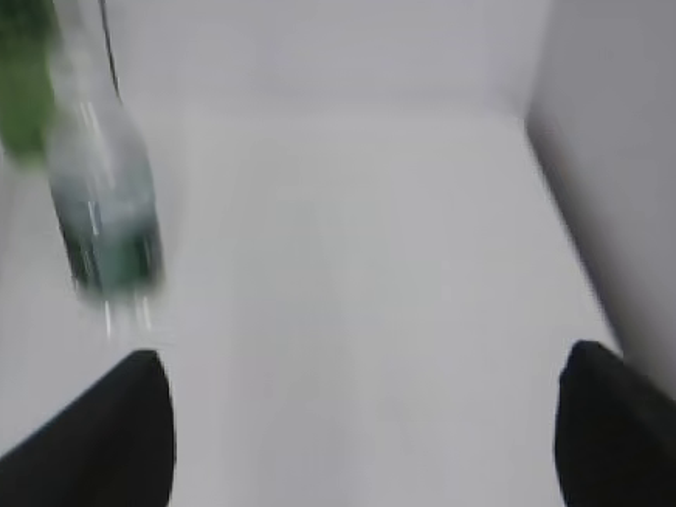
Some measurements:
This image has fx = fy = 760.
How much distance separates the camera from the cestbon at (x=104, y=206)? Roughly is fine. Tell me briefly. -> 447 millimetres.
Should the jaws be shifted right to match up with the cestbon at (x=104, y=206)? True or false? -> False
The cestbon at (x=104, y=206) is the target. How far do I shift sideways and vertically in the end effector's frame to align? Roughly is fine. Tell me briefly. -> Go 150 millimetres to the left and 90 millimetres down.
